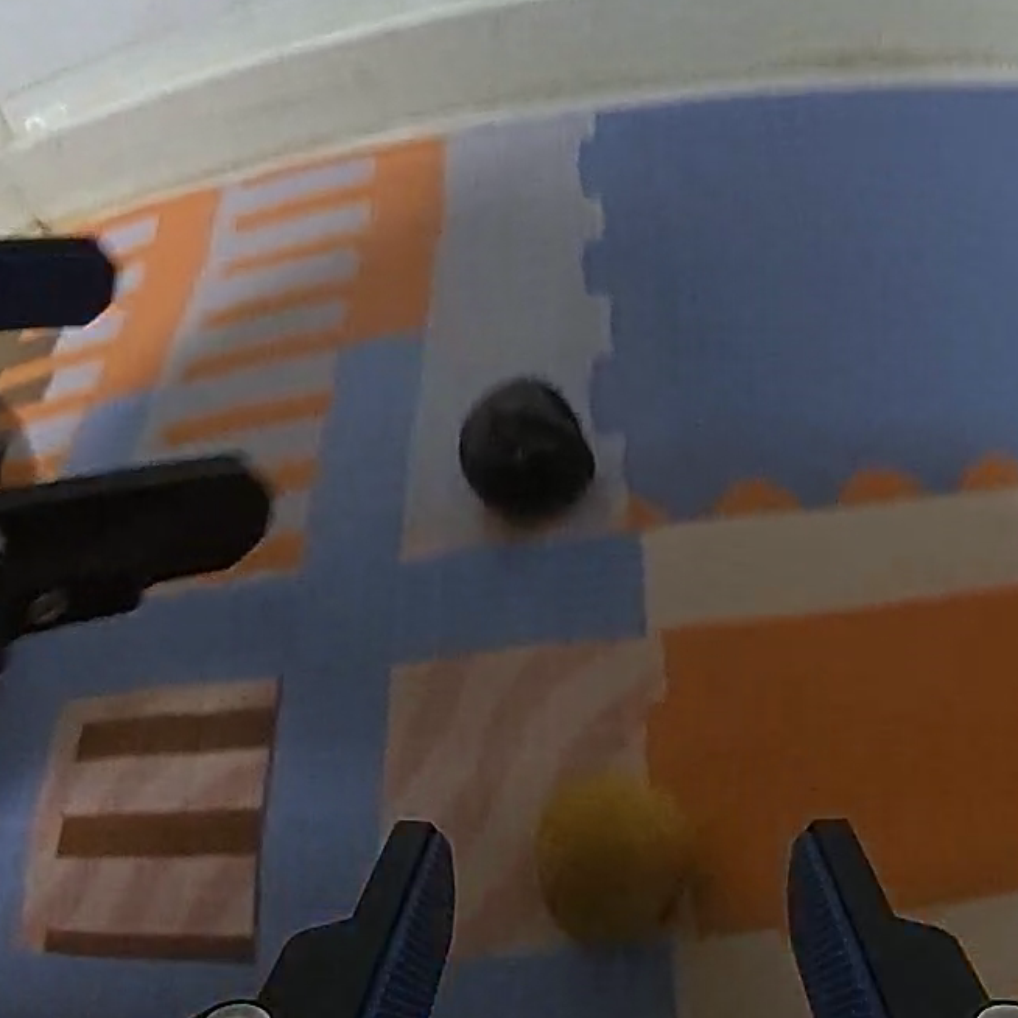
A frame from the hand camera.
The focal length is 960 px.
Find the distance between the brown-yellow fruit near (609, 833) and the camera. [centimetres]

Approximately 15 cm

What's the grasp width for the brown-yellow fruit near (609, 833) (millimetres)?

Approximately 25 mm

